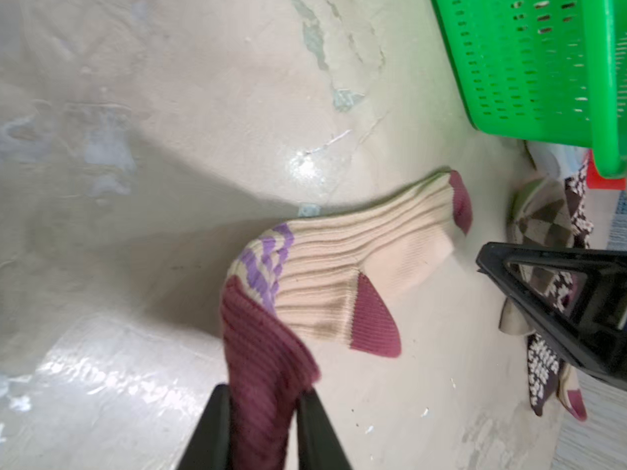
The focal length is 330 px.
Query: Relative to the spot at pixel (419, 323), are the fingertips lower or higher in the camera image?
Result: Lower.
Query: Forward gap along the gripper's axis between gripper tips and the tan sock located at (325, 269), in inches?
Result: Roughly 4 in.
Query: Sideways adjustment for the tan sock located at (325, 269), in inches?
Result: Right 1 in.
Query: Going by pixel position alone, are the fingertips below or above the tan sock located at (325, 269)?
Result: Below.
